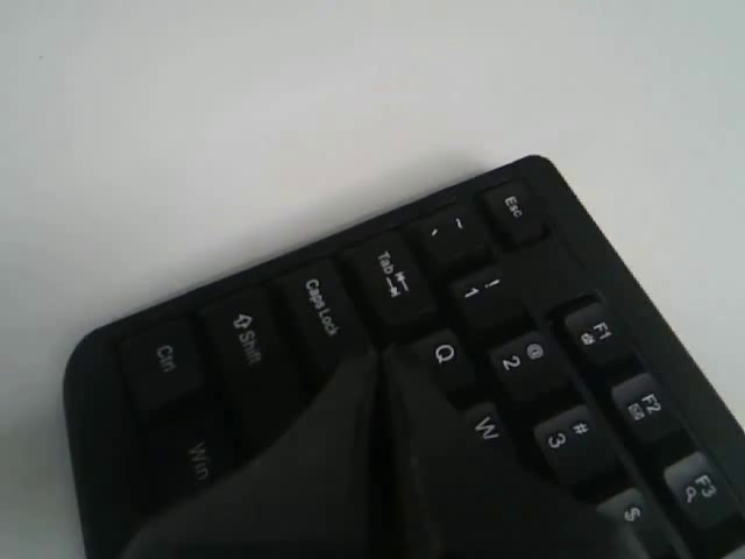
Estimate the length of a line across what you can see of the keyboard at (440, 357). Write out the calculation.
Real span ≈ 14.7 cm
Endpoints: (71, 357), (689, 357)
Span in pixels = 689 − 71 = 618 px
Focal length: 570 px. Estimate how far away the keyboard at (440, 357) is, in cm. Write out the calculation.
Depth = focal length × real span / span in pixels = 570 × 14.7 / 618 = 13.6 cm
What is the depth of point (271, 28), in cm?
19.7
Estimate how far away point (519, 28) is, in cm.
19.9
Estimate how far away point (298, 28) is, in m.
0.197
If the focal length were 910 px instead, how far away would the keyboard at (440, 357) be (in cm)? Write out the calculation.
Depth = focal length × real span / span in pixels = 910 × 14.7 / 618 = 21.6 cm
